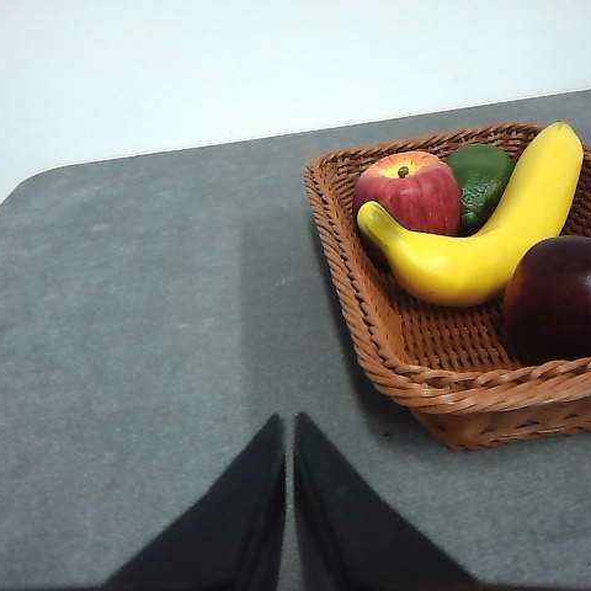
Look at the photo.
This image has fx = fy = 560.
- what's the forward distance to the brown wicker basket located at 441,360 from the fingertips along the tool axis
Give it in centimetres. Round it. Return JSON.
- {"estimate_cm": 16}
- Which one's closer to the fingers, the green fruit or the banana? Return JSON.
- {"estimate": "banana"}
- Give the lateral move that would center the gripper on the red apple located at 574,292. Give it in centimetres. Round it. Return JSON. Positive means right.
- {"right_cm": 12}
- Is the brown wicker basket to your left, gripper-wise? Return JSON.
- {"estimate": false}
- i need the depth for the red apple located at 574,292
Give it in centimetres. Round it. Return JSON.
- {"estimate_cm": 25}
